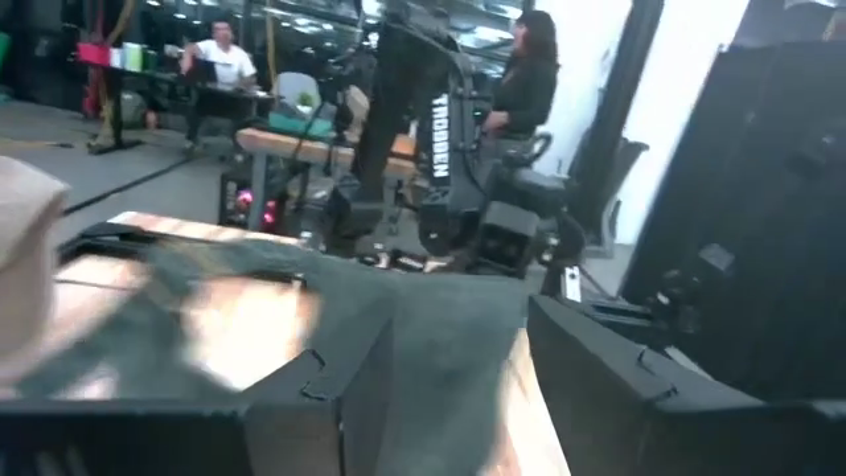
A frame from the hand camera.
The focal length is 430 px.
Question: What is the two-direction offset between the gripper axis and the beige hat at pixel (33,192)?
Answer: 33.3 cm to the left / 2.5 cm down

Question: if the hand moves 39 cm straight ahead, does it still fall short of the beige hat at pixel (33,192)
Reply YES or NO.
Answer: NO

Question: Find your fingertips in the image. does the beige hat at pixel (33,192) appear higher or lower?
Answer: higher

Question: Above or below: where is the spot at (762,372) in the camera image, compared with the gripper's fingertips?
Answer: below

